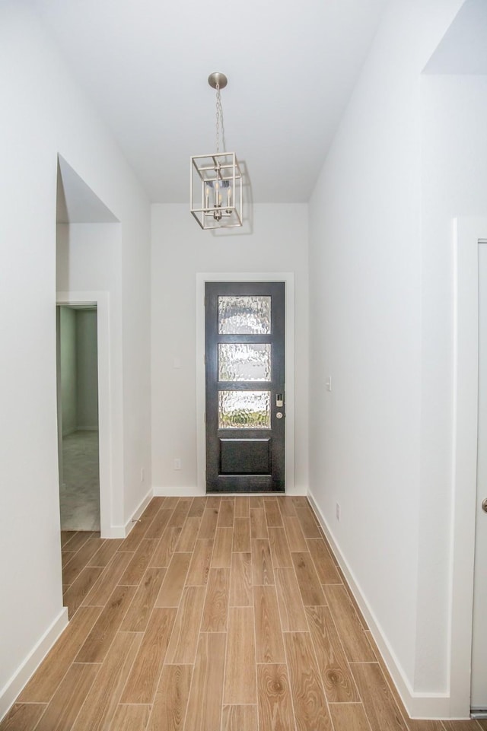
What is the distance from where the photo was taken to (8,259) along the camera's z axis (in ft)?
4.85

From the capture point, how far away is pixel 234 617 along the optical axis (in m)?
1.95

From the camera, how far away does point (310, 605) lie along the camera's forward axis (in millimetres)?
2035

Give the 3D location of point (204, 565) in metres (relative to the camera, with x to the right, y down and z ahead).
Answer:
(-0.26, 1.34, 2.45)

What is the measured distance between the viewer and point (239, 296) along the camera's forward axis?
3727 mm

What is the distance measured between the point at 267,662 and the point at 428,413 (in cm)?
133

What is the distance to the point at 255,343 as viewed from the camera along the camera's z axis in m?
3.72

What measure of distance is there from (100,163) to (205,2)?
1147 millimetres

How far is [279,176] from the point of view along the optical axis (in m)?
3.18

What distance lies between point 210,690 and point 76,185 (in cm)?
268

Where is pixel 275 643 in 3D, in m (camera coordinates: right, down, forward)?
(0.15, 1.34, 1.76)

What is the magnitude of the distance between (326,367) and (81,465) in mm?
3853

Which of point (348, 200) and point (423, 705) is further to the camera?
point (348, 200)

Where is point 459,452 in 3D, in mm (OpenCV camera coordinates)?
(805, 325, 1356)

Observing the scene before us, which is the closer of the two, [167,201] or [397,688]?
[397,688]

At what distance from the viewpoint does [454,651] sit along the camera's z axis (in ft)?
4.51

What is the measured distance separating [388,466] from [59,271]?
267 centimetres

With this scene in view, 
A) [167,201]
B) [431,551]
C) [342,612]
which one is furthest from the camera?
[167,201]

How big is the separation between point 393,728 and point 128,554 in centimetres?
185

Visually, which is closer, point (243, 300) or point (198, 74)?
point (198, 74)

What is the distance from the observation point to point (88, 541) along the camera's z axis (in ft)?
9.14

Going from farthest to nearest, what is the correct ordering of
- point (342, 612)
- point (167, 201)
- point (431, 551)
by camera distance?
1. point (167, 201)
2. point (342, 612)
3. point (431, 551)

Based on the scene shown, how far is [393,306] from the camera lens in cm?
160
